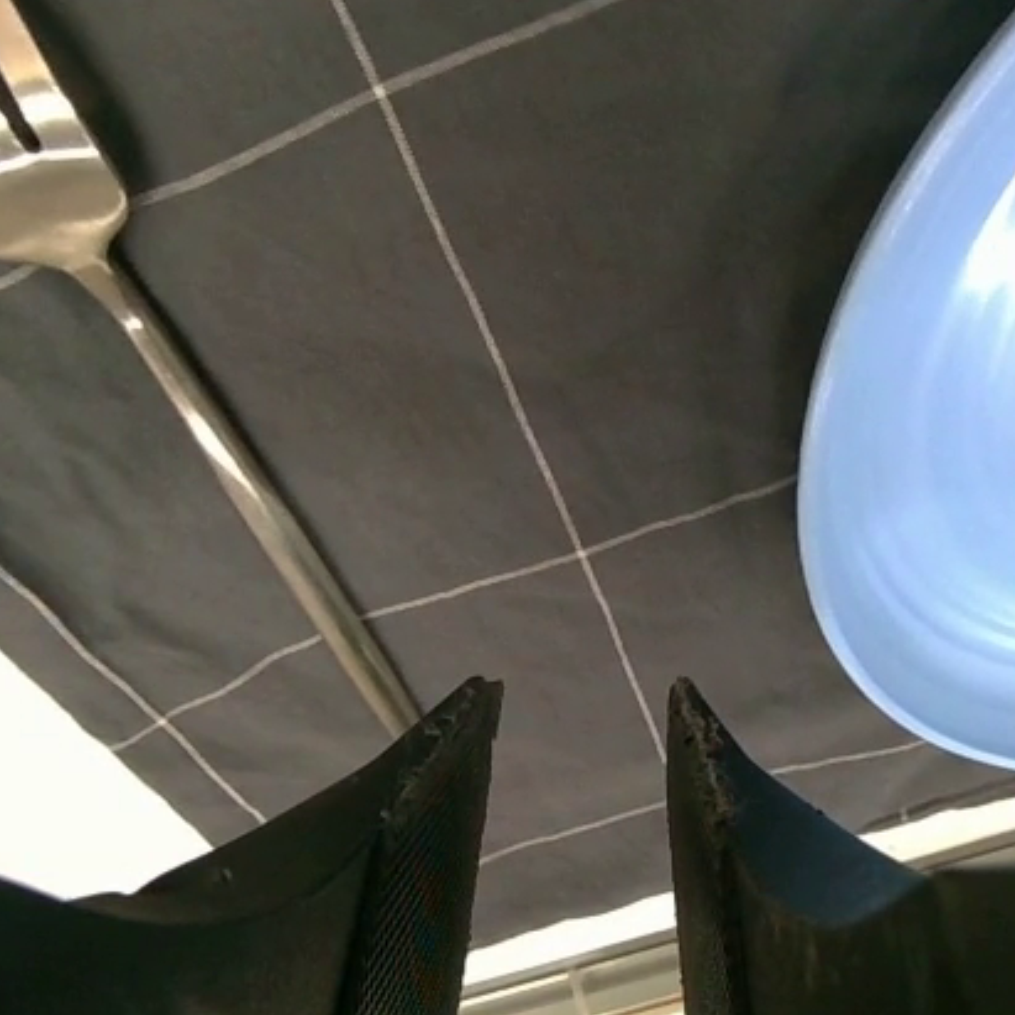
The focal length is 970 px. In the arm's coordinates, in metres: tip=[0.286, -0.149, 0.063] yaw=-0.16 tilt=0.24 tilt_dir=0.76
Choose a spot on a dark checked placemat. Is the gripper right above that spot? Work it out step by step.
Dark checked placemat: pixel (500, 248)
Where the gripper would land: (545, 514)
Offset right in the image ≈ -0.005 m
Offset up in the image ≈ 0.053 m
Image right, in the arm's axes = (cos(yaw), sin(yaw)) = (cos(-0.16), sin(-0.16)) = (0.987, -0.159)
Image up, in the arm's axes = (-sin(yaw), cos(yaw)) = (0.159, 0.987)
Move = offset right × image right + offset up × image up = -0.005 × (0.987, -0.159) + 0.053 × (0.159, 0.987) = (0.003, 0.053) m
New position = tip + move = (0.286, -0.149) + (0.003, 0.053) = (0.289, -0.096) m
Length of the move = √(0.003² + 0.053²) = 0.053 m
Lined up (within 0.02 m)? 0.053 ≥ 0.02, so no
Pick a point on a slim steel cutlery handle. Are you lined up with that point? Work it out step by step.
Slim steel cutlery handle: pixel (225, 450)
Where the gripper would land: (545, 514)
Offset right in the image ≈ -0.055 m
Offset up in the image ≈ 0.020 m
Image right, in the arm's axes = (cos(yaw), sin(yaw)) = (cos(-0.16), sin(-0.16)) = (0.987, -0.159)
Image up, in the arm's axes = (-sin(yaw), cos(yaw)) = (0.159, 0.987)
Move = offset right × image right + offset up × image up = -0.055 × (0.987, -0.159) + 0.020 × (0.159, 0.987) = (-0.051, 0.028) m
New position = tip + move = (0.286, -0.149) + (-0.051, 0.028) = (0.235, -0.121) m
Length of the move = √((-0.051)² + 0.028²) = 0.058 m
Lined up (within 0.02 m)? 0.058 ≥ 0.02, so no
